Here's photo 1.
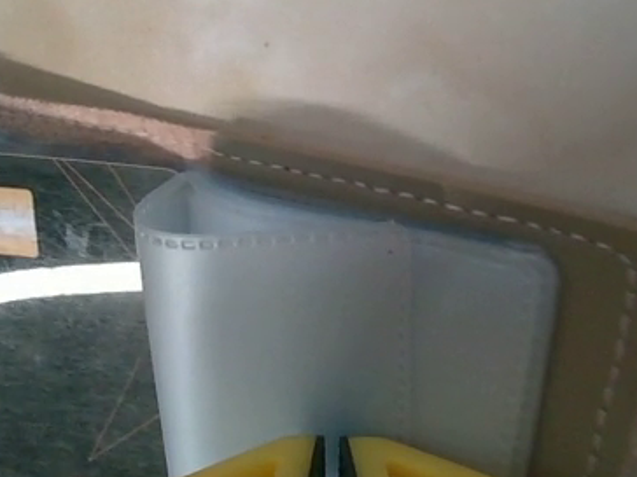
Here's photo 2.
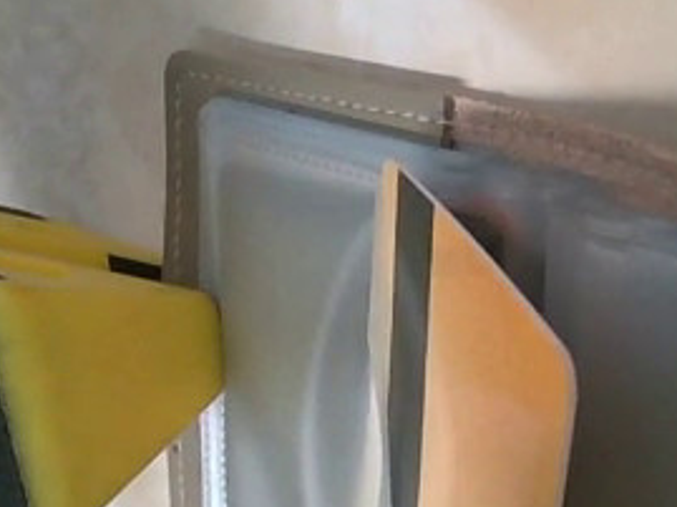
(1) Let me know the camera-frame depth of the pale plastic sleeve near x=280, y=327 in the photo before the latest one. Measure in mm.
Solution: 92 millimetres.
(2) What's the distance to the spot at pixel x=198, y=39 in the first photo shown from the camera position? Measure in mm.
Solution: 91 millimetres.
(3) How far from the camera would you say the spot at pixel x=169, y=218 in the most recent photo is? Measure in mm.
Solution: 173 millimetres.
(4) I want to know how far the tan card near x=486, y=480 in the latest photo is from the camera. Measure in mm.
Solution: 103 millimetres.
